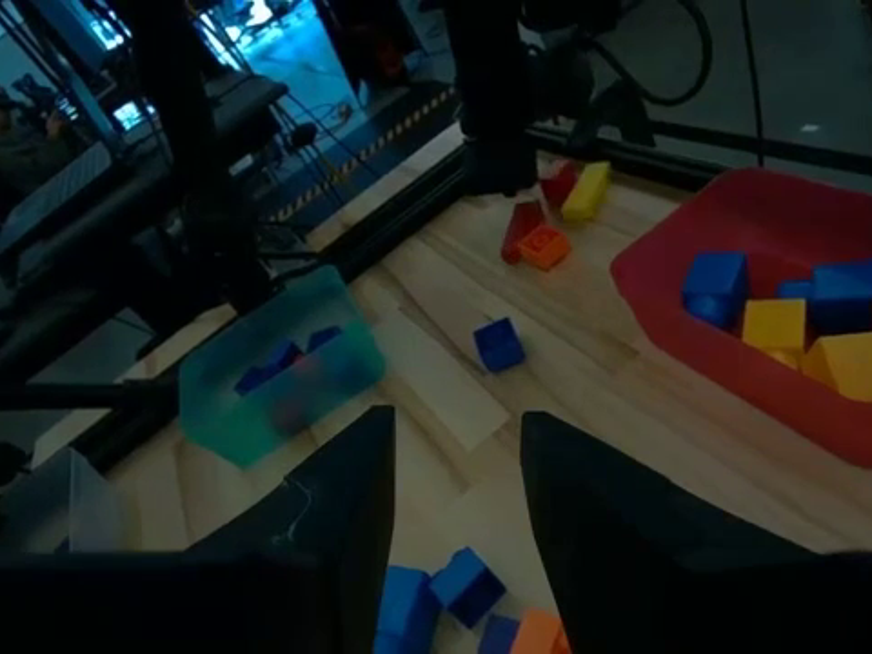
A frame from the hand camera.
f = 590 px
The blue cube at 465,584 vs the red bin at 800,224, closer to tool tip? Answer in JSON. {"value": "blue cube"}
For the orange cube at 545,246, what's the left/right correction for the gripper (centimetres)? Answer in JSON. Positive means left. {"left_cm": -11.0}
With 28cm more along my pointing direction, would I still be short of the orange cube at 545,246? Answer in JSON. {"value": true}
